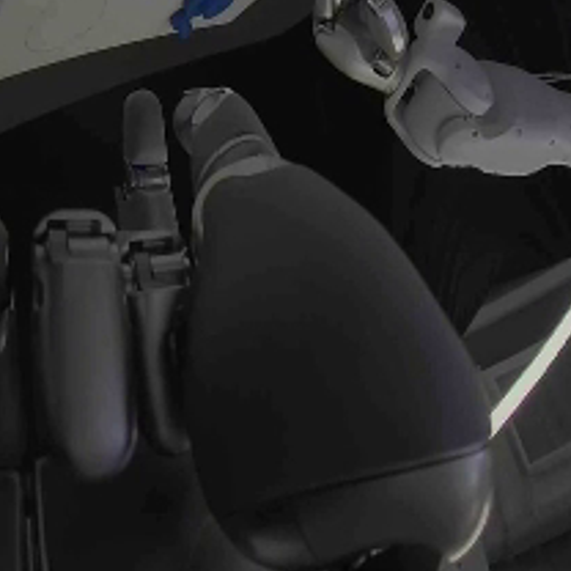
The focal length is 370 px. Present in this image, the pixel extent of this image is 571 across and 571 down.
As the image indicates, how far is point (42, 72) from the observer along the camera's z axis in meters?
0.245

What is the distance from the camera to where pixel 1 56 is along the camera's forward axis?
0.562ft

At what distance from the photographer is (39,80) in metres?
0.256

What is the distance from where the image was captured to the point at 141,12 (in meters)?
0.256

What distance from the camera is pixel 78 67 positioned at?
0.936ft

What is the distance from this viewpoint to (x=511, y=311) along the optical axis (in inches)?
108.01

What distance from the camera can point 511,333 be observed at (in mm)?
2587

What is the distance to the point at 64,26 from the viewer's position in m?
0.195

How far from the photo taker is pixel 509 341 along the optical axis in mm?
2557
